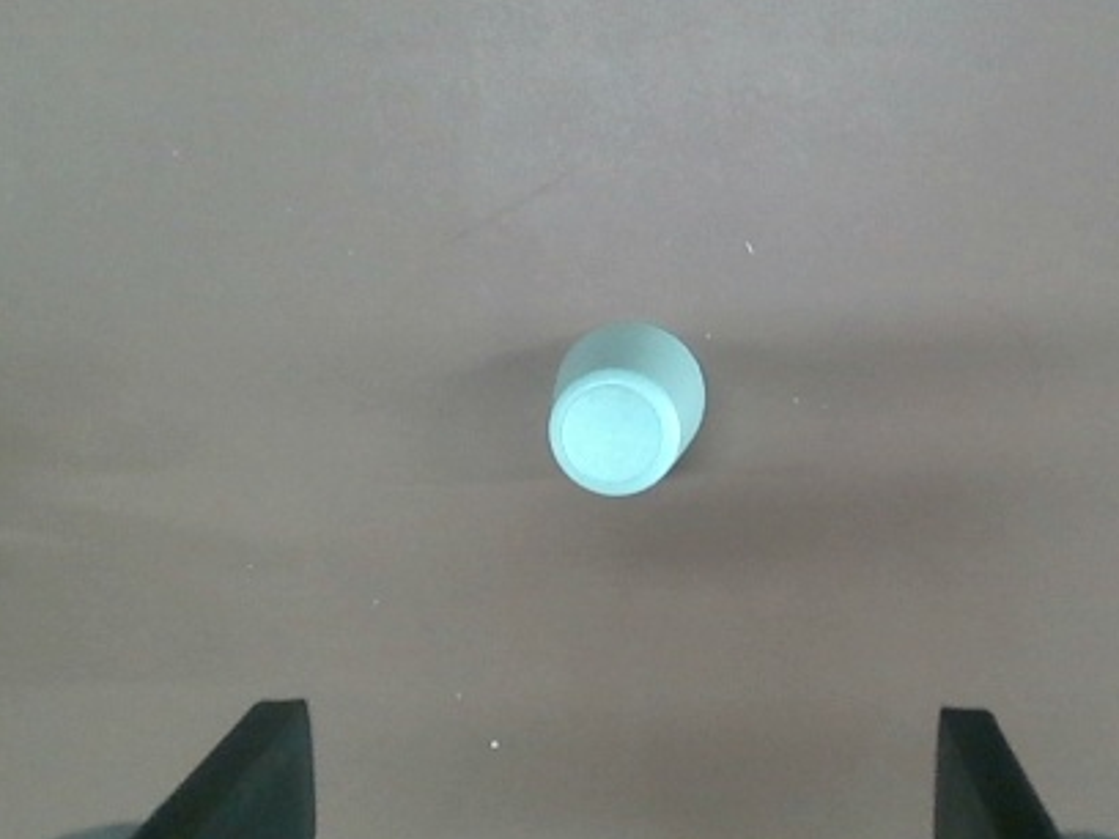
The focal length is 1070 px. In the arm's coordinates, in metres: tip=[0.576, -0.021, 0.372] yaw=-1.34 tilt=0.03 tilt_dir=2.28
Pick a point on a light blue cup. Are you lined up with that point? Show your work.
Light blue cup: at (629, 390)
Going straight down, the gripper lands at: (694, 377)
Gap right in the image ≈ -0.026 m
Gap up in the image ≈ 0.005 m
Image right, in the arm's axes = (cos(yaw), sin(yaw)) = (cos(-1.34), sin(-1.34)) = (0.229, -0.973)
Image up, in the arm's axes = (-sin(yaw), cos(yaw)) = (0.973, 0.229)
Move = gap right · image right + gap up · image up = -0.026 · (0.229, -0.973) + 0.005 · (0.973, 0.229) = (-0.001, 0.026) m
Goal = tip + move = (0.576, -0.021) + (-0.001, 0.026) = (0.575, 0.005) m
Distance to move = √((-0.001)² + 0.026²) = 0.026 m
Lined up (within 0.02 m)? 0.026 ≥ 0.02, so no
